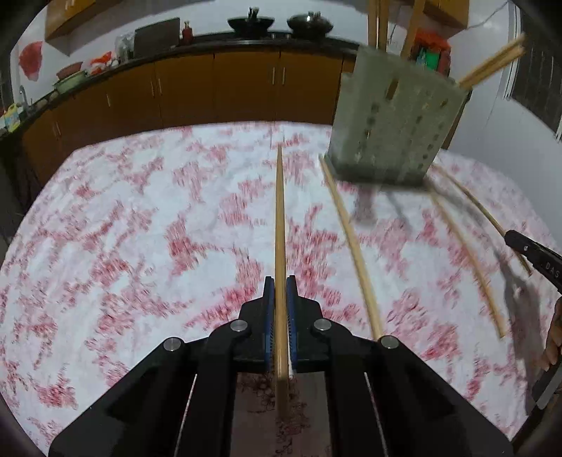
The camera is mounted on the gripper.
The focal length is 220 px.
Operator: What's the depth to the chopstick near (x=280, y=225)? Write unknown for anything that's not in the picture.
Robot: 16.1 cm
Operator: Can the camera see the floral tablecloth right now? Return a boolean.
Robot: true
